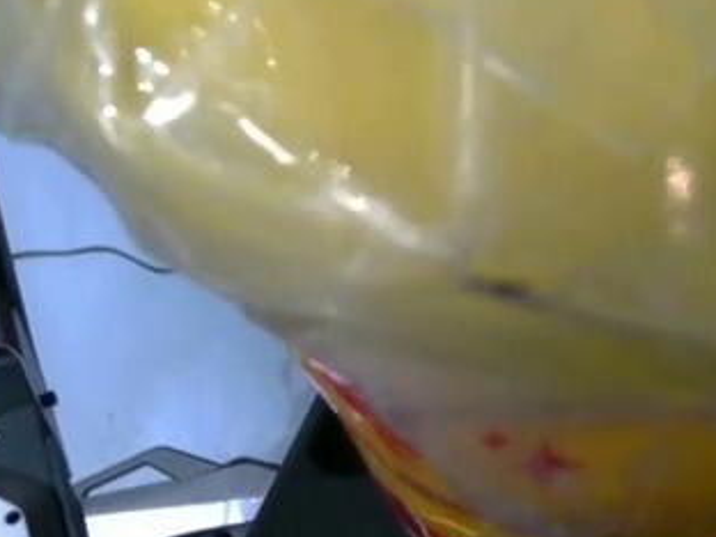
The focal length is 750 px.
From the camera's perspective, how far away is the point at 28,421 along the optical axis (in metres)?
0.477

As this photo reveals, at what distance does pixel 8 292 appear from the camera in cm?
49.2

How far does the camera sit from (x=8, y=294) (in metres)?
0.492

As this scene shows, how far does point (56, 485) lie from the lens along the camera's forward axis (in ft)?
1.492
